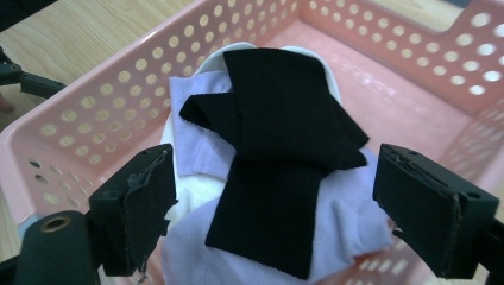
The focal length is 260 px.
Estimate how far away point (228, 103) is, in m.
0.196
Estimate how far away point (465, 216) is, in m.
0.062
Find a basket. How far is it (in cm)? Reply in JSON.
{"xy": [419, 76], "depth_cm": 22.7}
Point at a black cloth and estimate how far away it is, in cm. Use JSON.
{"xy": [296, 138], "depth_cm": 17.4}
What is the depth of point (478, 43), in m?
0.181
